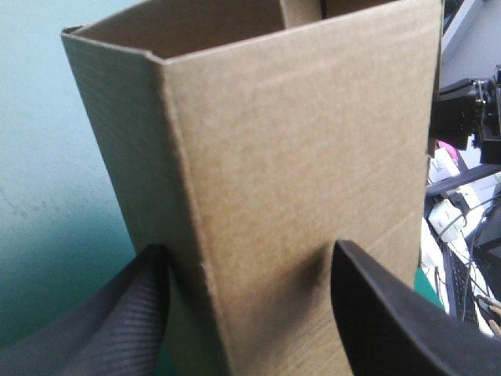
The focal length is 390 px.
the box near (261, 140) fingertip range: 4.6 cm
